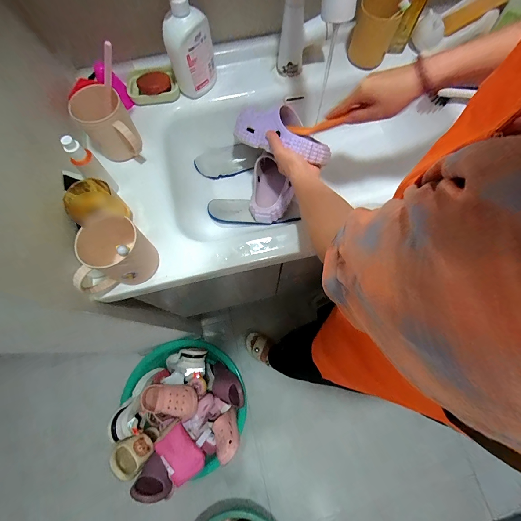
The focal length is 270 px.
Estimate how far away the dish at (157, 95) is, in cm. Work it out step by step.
Endpoints: (127, 87), (178, 88)
True size ≈ 10.4 cm
Apparent size = √((178 − 127)² + (88 − 87)²) = 51 px
Depth = focal length × true size / apparent size = 270 × 10.4 / 51 = 55.1 cm
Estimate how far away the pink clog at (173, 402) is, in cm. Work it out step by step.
Endpoints: (141, 394), (197, 406)
True size ≈ 20.3 cm
Apparent size = √((197 − 141)² + (406 − 394)²) = 57 px
Depth = focal length × true size / apparent size = 270 × 20.3 / 57 = 96.2 cm
